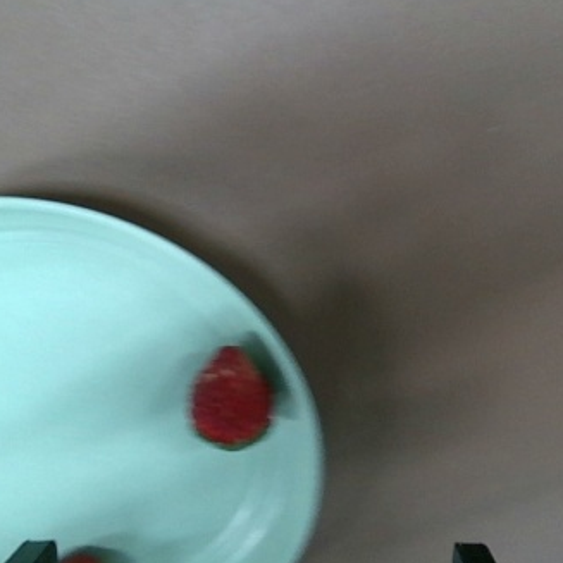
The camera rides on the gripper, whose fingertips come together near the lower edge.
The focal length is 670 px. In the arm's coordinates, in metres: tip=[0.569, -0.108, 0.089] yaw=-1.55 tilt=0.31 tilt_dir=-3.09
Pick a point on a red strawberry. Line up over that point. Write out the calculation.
Red strawberry: pixel (231, 393)
Going straight down, the gripper lands at: (266, 408)
Offset right in the picture ≈ -0.011 m
Offset up in the picture ≈ 0.006 m
Picture right, in the arm's axes = (cos(yaw), sin(yaw)) = (cos(-1.55), sin(-1.55)) = (0.021, -1.000)
Picture up, in the arm's axes = (-sin(yaw), cos(yaw)) = (1.000, 0.021)
Move = offset right · picture right + offset up · picture up = -0.011 · (0.021, -1.000) + 0.006 · (1.000, 0.021) = (0.006, 0.011) m
Target = tip + move = (0.569, -0.108) + (0.006, 0.011) = (0.575, -0.097) m
Length of the move = √(0.006² + 0.011²) = 0.013 m
Lined up to begin with (within 0.02 m)? 0.013 < 0.02, so yes
